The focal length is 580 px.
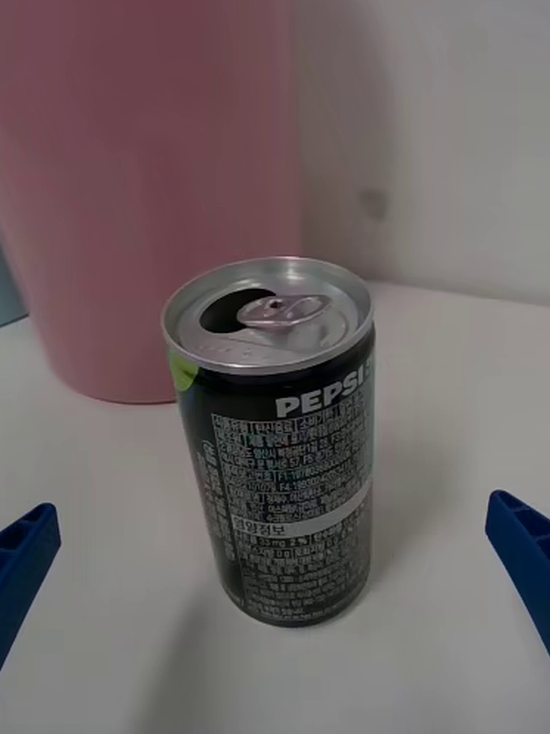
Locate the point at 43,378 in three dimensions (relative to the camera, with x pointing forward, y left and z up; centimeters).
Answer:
(30.6, 12.3, -0.6)

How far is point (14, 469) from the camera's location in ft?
0.824

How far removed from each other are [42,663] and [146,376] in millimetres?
126

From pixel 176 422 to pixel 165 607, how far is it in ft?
0.308

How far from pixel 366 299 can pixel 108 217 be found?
126mm

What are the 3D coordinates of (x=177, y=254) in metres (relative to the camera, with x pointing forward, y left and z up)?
(0.237, 0.040, 0.046)

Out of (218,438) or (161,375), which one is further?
(161,375)

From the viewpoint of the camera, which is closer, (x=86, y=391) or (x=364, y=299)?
(x=364, y=299)

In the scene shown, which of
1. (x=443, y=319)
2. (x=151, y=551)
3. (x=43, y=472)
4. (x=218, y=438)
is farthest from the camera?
(x=443, y=319)

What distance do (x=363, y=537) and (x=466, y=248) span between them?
0.207 meters

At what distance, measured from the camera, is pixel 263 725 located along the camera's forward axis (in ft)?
0.528

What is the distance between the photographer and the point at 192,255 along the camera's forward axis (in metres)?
0.240

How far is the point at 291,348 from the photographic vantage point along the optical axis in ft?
0.430

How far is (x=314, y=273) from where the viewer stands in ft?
0.520

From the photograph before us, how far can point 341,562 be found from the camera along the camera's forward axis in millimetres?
170

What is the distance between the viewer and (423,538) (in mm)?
206

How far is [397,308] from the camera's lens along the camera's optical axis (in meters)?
0.333

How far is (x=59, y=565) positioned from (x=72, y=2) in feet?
0.626

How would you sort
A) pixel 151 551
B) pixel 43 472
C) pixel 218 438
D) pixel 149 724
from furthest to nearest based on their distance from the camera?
pixel 43 472, pixel 151 551, pixel 149 724, pixel 218 438

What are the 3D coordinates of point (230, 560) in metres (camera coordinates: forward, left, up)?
(0.173, 0.013, -0.057)

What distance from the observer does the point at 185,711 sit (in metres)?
0.166

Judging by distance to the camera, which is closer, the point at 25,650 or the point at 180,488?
the point at 25,650

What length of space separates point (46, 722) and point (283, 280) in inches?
5.61
